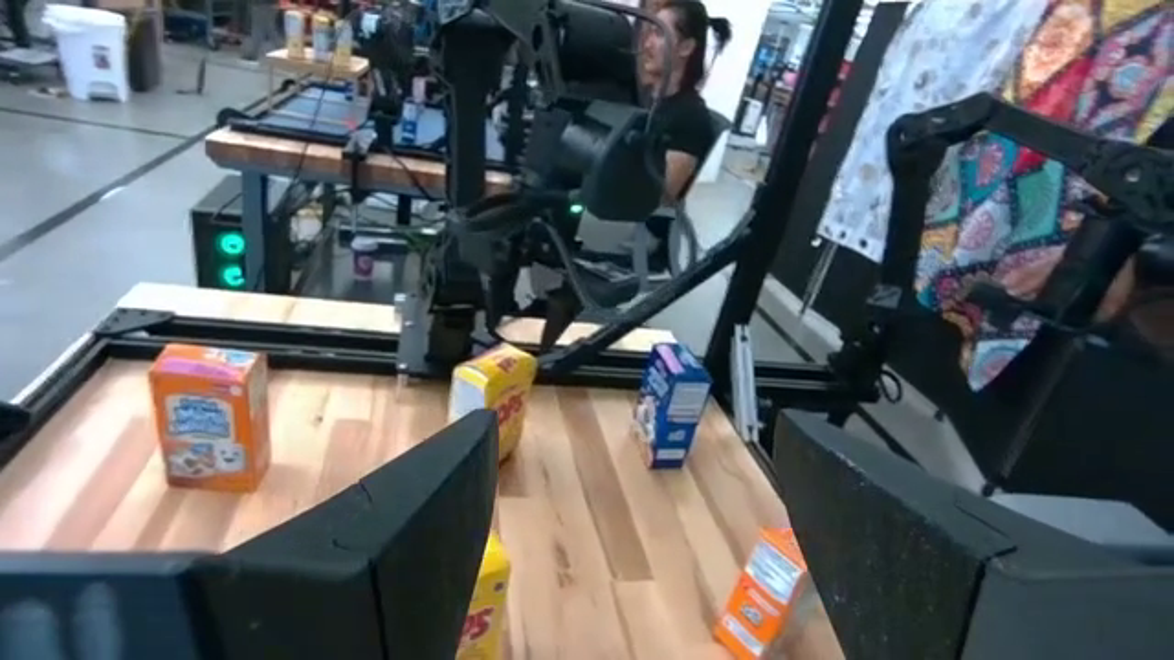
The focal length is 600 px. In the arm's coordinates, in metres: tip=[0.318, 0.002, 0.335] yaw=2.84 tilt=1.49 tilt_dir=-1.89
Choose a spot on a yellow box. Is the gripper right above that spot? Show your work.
Yellow box: pixel (496, 376)
Going straight down, the gripper lands: below the image
Gap right in the image ≈ -0.061 m
Gap up in the image ≈ 0.385 m
Image right, in the arm's axes = (cos(yaw), sin(yaw)) = (cos(2.84), sin(2.84)) = (-0.955, 0.297)
Image up, in the arm's axes = (-sin(yaw), cos(yaw)) = (-0.297, -0.955)
Move = gap right × image right + gap up × image up = -0.061 × (-0.955, 0.297) + 0.385 × (-0.297, -0.955) = (-0.056, -0.386) m
Goal = tip + move = (0.318, 0.002) + (-0.056, -0.386) = (0.262, -0.384) m
Length of the move = √((-0.056)² + (-0.386)²) = 0.390 m
Lined up (within 0.02 m)? 0.390 ≥ 0.02, so no
